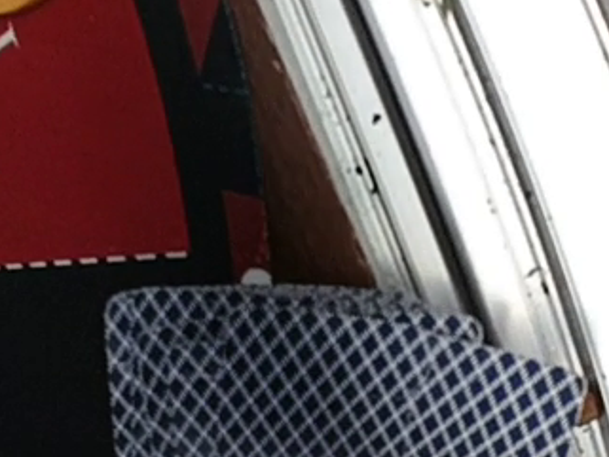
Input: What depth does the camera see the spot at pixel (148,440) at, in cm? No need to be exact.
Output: Measured from the camera, the spot at pixel (148,440) is 11 cm away.
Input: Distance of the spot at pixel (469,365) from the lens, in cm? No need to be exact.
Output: Seen from the camera, the spot at pixel (469,365) lies at a depth of 10 cm.
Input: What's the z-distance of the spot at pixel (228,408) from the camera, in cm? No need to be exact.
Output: From the viewpoint of this photo, the spot at pixel (228,408) is 11 cm away.
